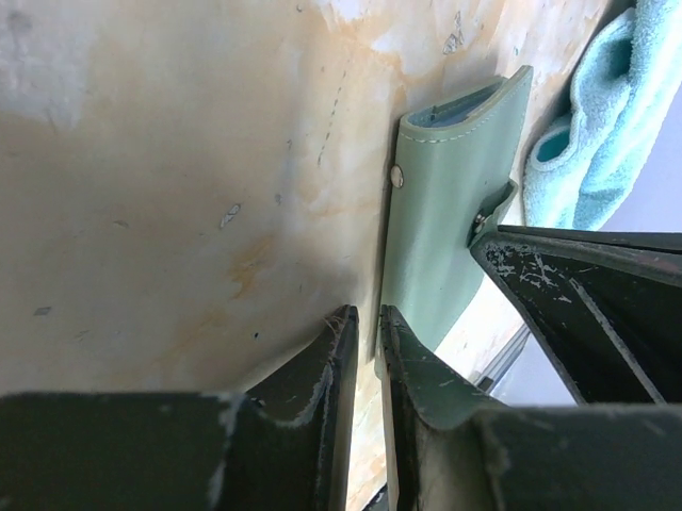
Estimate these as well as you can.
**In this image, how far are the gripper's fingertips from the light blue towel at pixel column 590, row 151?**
191 millimetres

